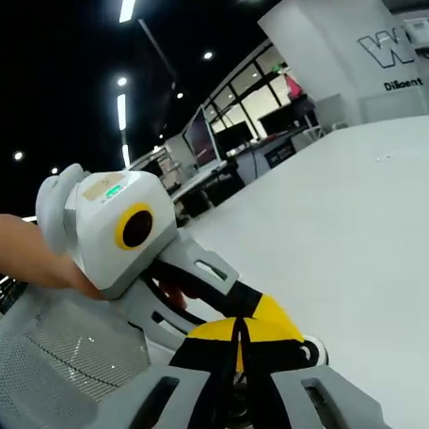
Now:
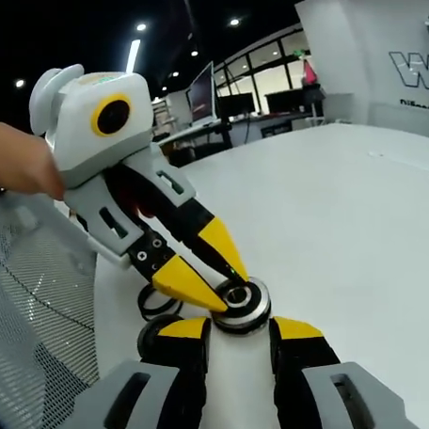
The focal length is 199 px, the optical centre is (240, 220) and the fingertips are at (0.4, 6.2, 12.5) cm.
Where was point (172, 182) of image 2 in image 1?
[212, 267]
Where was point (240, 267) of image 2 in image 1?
[294, 331]
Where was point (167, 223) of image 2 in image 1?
[218, 307]
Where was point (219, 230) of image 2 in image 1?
[270, 306]
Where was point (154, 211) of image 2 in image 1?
[200, 296]
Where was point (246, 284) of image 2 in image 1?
[302, 344]
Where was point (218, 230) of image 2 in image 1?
[270, 307]
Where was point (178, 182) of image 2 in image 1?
[218, 267]
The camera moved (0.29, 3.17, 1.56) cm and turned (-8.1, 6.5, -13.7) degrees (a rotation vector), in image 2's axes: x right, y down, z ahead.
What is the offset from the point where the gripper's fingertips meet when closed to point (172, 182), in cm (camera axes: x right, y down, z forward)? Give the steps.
Match in image 1: (212, 267)
Lens distortion: too large to triangulate
Depth ≈ 13.4 cm
Right of the camera ≈ -4.8 cm
Down from the camera ≈ -2.7 cm
From the fingertips = (right, down, depth) - fingertips = (-4.8, -2.7, 13.4) - (0.4, 6.2, 12.5) = (-5.2, -8.9, 0.9) cm
Between the fingers? no
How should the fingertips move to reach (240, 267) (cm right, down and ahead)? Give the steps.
Match in image 1: (294, 331)
Lens distortion: too large to triangulate
Depth ≈ 13.2 cm
Right of the camera = (x - centre x) × depth / focal length = (240 - 240) × 13.2 / 199 = 0.0 cm
Down from the camera = (y - centre y) × depth / focal length = (267 - 220) × 13.2 / 199 = 3.1 cm
From the fingertips = (right, down, depth) - fingertips = (0.0, 3.1, 13.2) - (0.4, 6.2, 12.5) = (-0.4, -3.1, 0.7) cm
Between the fingers? no
